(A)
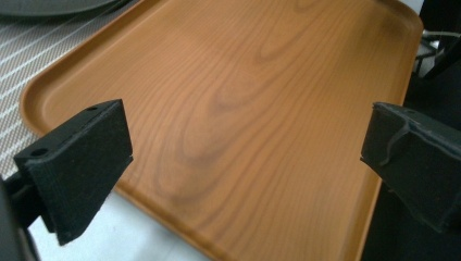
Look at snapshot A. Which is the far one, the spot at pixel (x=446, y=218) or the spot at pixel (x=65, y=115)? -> the spot at pixel (x=65, y=115)
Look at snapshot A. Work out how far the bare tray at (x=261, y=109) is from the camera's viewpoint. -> roughly 21.0 cm
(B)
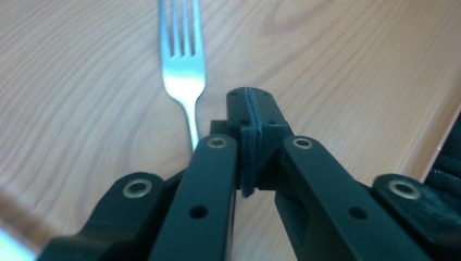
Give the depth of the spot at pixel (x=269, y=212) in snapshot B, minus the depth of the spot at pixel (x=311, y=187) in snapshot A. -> -5.3 cm
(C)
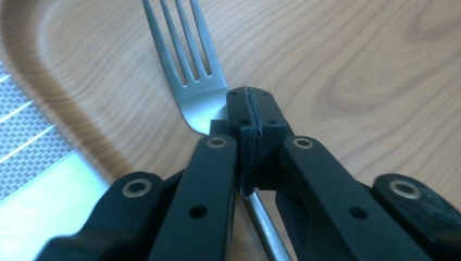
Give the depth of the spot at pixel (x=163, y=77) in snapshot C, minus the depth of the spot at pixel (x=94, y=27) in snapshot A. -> -11.1 cm
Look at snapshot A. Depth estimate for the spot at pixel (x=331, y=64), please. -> roughly 25.0 cm
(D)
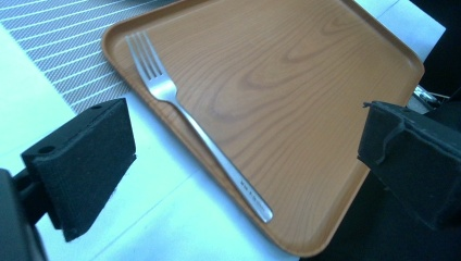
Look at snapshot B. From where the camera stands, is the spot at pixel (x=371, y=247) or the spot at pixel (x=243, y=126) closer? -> the spot at pixel (x=371, y=247)
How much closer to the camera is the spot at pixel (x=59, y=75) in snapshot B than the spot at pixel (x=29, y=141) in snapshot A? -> 4.8 cm
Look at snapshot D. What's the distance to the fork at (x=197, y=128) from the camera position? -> roughly 20.2 cm
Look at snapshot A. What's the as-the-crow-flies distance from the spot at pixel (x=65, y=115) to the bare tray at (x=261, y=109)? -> roughly 15.4 cm
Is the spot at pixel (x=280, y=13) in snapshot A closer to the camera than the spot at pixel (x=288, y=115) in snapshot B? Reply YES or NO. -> NO
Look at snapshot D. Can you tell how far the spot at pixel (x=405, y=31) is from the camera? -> roughly 41.8 cm
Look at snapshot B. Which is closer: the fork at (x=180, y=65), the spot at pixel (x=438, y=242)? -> the spot at pixel (x=438, y=242)
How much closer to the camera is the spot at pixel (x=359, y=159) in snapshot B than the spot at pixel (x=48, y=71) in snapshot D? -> 3.3 cm
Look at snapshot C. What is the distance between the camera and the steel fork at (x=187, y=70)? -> roughly 10.3 cm
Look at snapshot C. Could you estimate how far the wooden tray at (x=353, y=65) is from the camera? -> roughly 12.4 cm
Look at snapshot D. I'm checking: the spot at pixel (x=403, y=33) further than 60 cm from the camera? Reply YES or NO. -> NO
